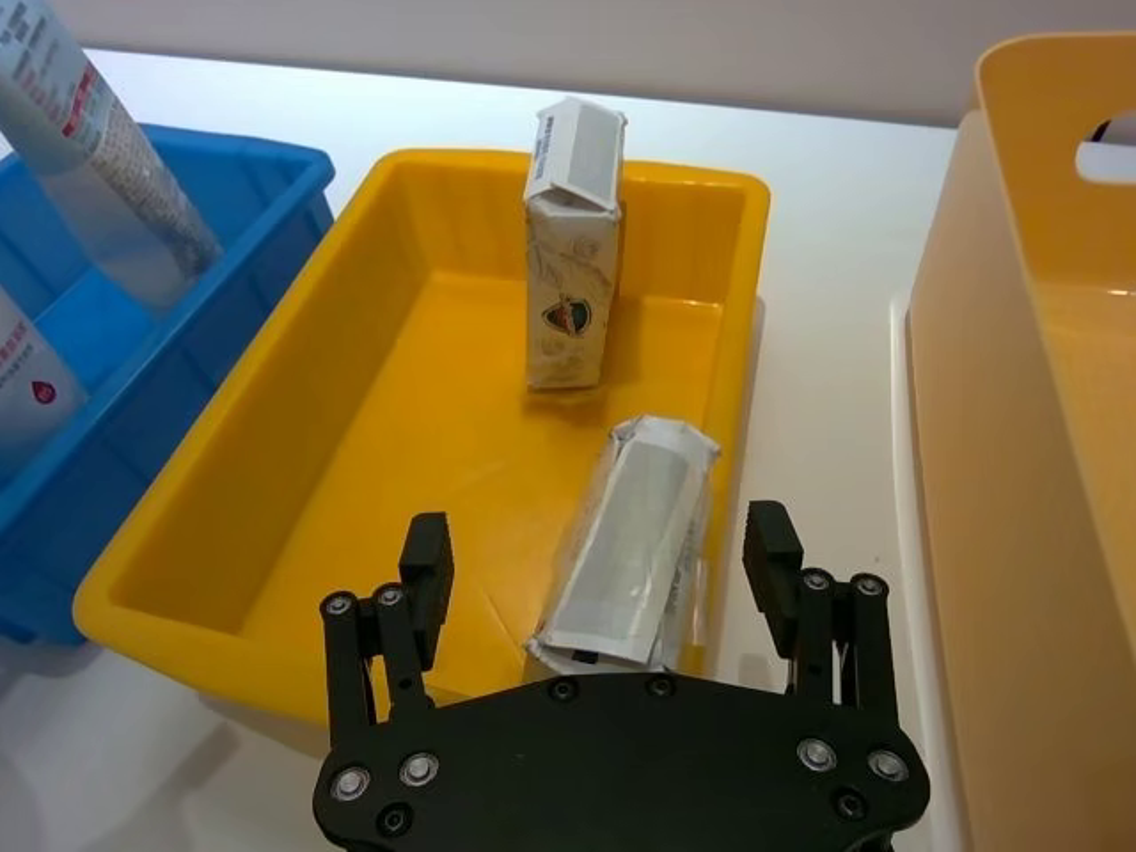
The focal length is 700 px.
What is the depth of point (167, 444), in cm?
28.0
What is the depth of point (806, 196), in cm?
39.7
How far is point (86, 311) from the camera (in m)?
0.378
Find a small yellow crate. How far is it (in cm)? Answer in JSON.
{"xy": [268, 465], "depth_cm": 26.3}
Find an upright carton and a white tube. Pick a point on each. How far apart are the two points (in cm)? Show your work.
Upright carton: at (572, 267), depth ~ 25.3 cm
White tube: at (89, 144), depth ~ 26.7 cm
Gap in the image plane ~ 19.3 cm
Depth gap = 26.7 - 25.3 = 1.4 cm
Distance = sqrt(gap in the image plane**2 + depth gap**2) = sqrt(19.3**2 + 1.4**2) = 19.4 cm
